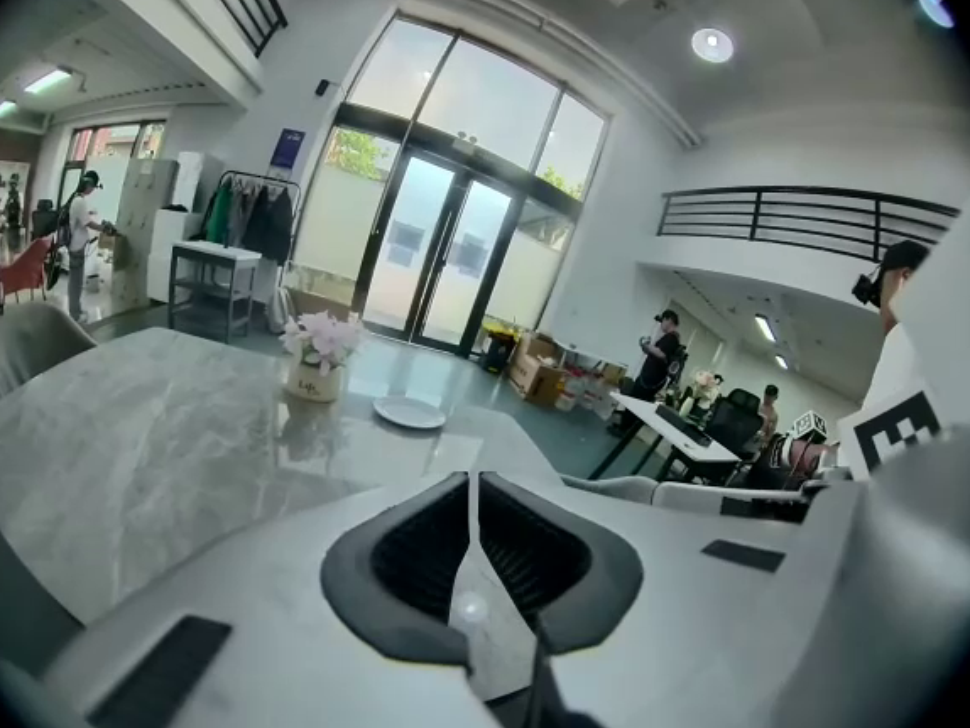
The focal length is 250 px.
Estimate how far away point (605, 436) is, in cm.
267.9
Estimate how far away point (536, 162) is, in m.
2.943
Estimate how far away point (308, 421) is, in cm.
43.4
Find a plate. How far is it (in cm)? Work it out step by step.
Pixel: (411, 414)
Edge pixels: (373, 402), (442, 425)
Size in the image = √((442 - 373)² + (425 - 402)²) = 73 px
Physical size ≈ 17.2 cm
Depth = focal length · physical size / size in the image = 250 · 17.2 / 73 = 58.9 cm
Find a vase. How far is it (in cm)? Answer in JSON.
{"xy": [311, 360], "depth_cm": 44.3}
